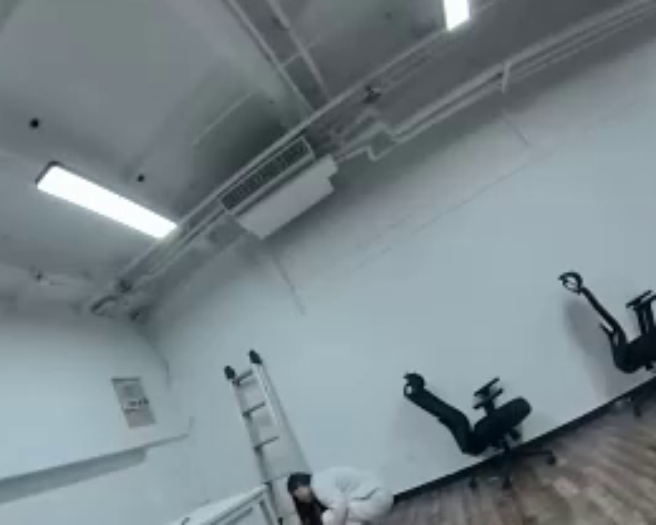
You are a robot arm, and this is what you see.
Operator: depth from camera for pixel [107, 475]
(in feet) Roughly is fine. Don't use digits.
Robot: nine feet
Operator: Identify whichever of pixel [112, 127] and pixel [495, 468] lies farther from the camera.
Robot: pixel [495, 468]
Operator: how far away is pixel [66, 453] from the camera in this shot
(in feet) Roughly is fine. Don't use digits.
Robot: eight feet
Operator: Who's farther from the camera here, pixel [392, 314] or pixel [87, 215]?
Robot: pixel [392, 314]
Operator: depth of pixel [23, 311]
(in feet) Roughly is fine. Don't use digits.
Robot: ten feet
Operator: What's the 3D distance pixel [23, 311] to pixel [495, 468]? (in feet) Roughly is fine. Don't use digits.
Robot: sixteen feet
